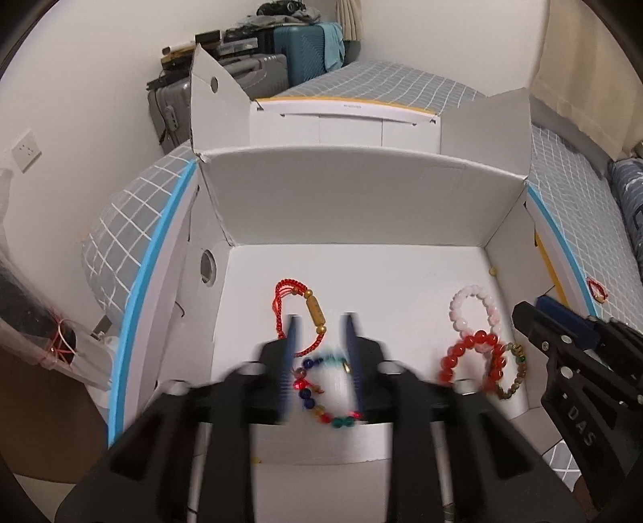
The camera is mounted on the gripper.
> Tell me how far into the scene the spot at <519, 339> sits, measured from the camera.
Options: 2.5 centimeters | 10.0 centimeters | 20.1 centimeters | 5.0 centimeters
20.1 centimeters
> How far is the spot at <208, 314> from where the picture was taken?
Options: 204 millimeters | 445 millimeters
204 millimeters
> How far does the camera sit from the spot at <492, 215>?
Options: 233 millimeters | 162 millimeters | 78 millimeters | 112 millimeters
233 millimeters
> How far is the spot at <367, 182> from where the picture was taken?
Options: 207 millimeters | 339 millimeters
207 millimeters
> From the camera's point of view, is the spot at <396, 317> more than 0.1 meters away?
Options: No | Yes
Yes
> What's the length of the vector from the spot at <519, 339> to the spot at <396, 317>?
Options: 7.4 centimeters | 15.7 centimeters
15.7 centimeters
